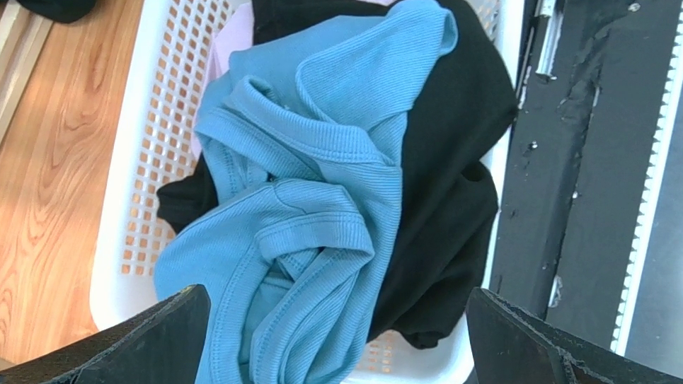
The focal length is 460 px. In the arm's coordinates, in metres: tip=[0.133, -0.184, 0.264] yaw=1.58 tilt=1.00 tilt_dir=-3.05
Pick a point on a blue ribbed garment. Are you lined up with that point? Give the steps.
Blue ribbed garment: pixel (284, 251)
Spot straight below the gripper: (362, 300)
Error right in the image ≈ -0.046 m
Error up in the image ≈ 0.027 m
Image right, in the arm's axes = (cos(yaw), sin(yaw)) = (cos(1.58), sin(1.58)) = (-0.009, 1.000)
Image up, in the arm's axes = (-sin(yaw), cos(yaw)) = (-1.000, -0.009)
Move = error right × image right + error up × image up = -0.046 × (-0.009, 1.000) + 0.027 × (-1.000, -0.009) = (-0.027, -0.046) m
Target = tip + move = (0.133, -0.184) + (-0.027, -0.046) = (0.106, -0.230) m
Distance to move = √((-0.027)² + (-0.046)²) = 0.053 m
Lined up (within 0.02 m)? 0.053 ≥ 0.02, so no
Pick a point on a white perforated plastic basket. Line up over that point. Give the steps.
White perforated plastic basket: pixel (400, 373)
Spot straight below the gripper: (362, 300)
Error right in the image ≈ 0.022 m
Error up in the image ≈ -0.048 m
Image right, in the arm's axes = (cos(yaw), sin(yaw)) = (cos(1.58), sin(1.58)) = (-0.009, 1.000)
Image up, in the arm's axes = (-sin(yaw), cos(yaw)) = (-1.000, -0.009)
Move = error right × image right + error up × image up = 0.022 × (-0.009, 1.000) + (-0.048) × (-1.000, -0.009) = (0.048, 0.022) m
Target = tip + move = (0.133, -0.184) + (0.048, 0.022) = (0.181, -0.162) m
Distance to move = √(0.048² + 0.022²) = 0.053 m
Lined up before moving (within 0.02 m)? 0.053 ≥ 0.02, so no
